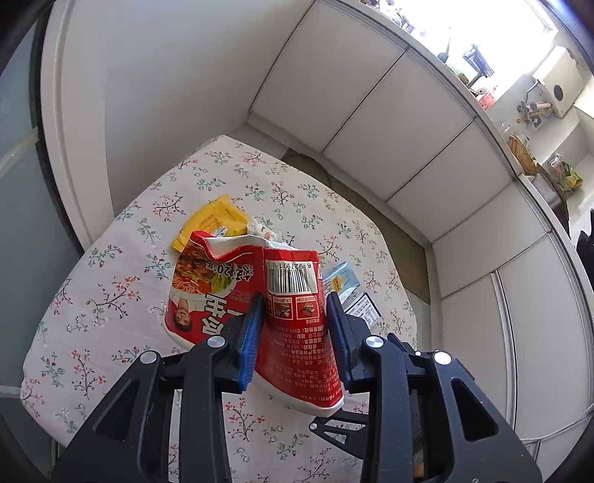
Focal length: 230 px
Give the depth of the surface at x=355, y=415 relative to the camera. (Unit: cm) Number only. 17.8
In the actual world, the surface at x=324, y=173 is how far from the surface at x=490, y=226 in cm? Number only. 86.1
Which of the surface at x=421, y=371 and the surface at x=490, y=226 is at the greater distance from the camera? surface at x=490, y=226
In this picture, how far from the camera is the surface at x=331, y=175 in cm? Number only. 107.3
